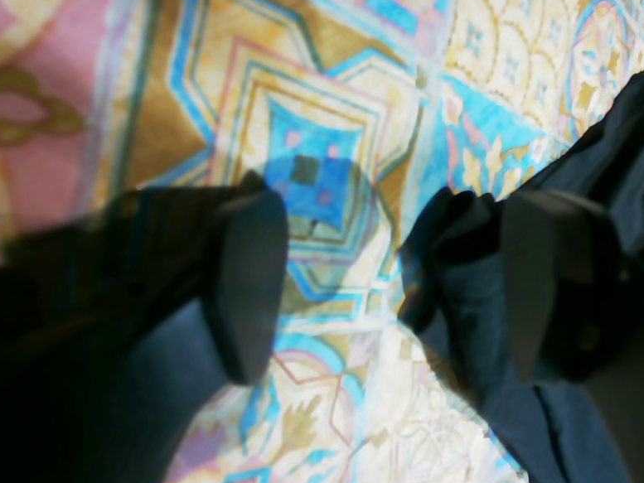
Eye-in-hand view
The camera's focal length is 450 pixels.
Which is at a greater distance from the camera, the garment near 617,164 or point 378,409? Answer: Probably the garment near 617,164.
How far is point 535,89 from where the picture was taken? Answer: The camera is 19.2 cm from point 535,89.
So how far is the garment near 617,164 from point 238,70? Answer: Straight line: 24.6 cm.
How far is point 127,224 located from point 535,89? Answer: Looks like 17.6 cm.
I'm trying to tell which is farther from the camera, point 127,224 or point 397,131. Answer: Probably point 397,131.
How far is point 249,462 from me, looking through this camera? Answer: I'd estimate 12.7 cm.
Estimate the camera's range to point 238,70. Answer: Looks like 11.0 cm.
